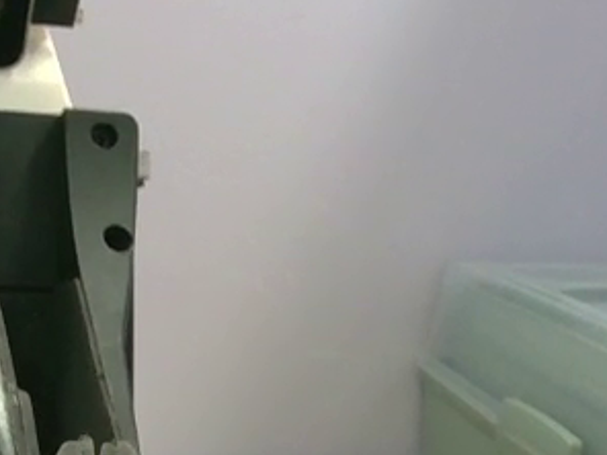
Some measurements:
1. Please report the distance between the lens and the point at (507, 158). Use centimetres. Format: JSON
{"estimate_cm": 90}
2. Please report the distance between the lens and the point at (269, 355). Use centimetres. Format: JSON
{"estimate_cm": 85}
3. Please report the distance between the lens and the point at (567, 33). Use centimetres. Format: JSON
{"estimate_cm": 90}
4. Please report the distance between the lens and the point at (1, 408). Use centimetres. Format: JSON
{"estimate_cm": 17}
5. Please report the distance between the lens and the point at (189, 70). Use centimetres. Format: JSON
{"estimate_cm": 77}
6. Please report the distance between the lens and the point at (536, 308). Use centimetres. Format: JSON
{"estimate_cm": 76}
7. Determine whether the point at (384, 277) is positioned at a distance of less than 200 cm from the camera. Format: JSON
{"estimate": true}
8. need distance the point at (507, 158) to the point at (269, 355)
Use centimetres. Format: JSON
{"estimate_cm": 29}
